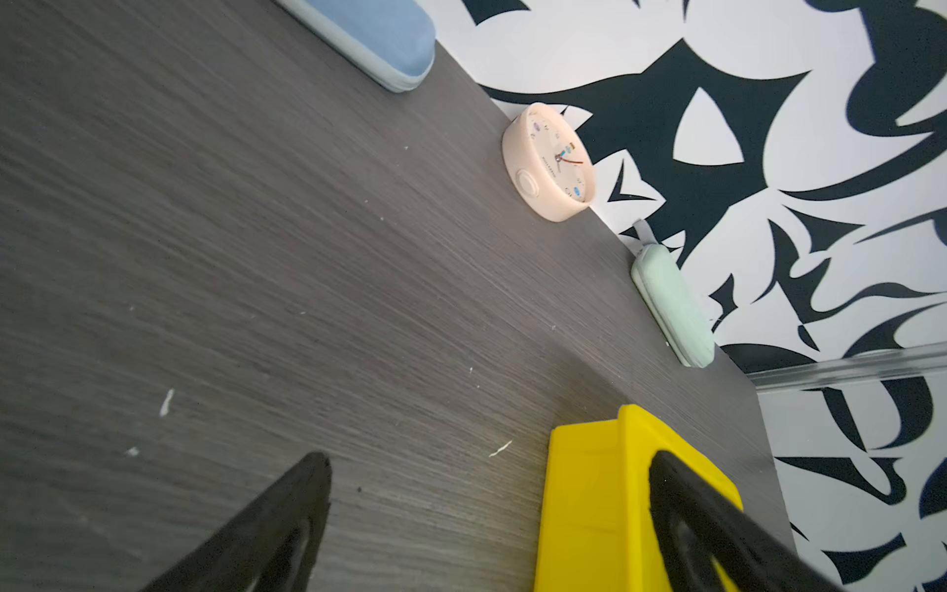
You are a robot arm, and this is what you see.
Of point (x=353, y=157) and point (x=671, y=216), point (x=671, y=216) is higher.
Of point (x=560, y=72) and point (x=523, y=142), point (x=560, y=72) is higher.
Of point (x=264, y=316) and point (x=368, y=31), point (x=264, y=316) is lower.
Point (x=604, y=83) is 0.10 metres above the table.
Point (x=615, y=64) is 0.12 metres above the table.
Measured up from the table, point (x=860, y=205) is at 0.25 metres.
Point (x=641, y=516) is 0.08 metres above the table.
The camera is 0.19 metres above the table.
